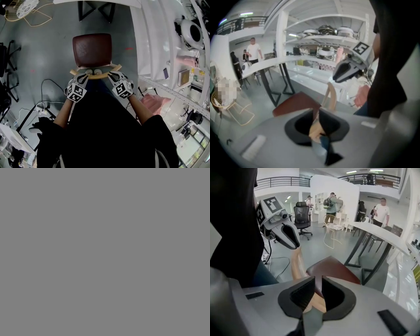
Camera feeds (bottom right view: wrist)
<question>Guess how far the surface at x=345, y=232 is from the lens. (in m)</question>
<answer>2.261 m</answer>
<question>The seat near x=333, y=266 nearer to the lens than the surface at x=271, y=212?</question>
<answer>no</answer>
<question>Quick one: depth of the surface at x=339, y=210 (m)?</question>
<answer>2.195 m</answer>
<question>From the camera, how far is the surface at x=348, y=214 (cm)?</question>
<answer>207.4 cm</answer>
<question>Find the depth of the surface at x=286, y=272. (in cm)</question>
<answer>92.9 cm</answer>
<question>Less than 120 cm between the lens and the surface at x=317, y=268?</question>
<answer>yes</answer>
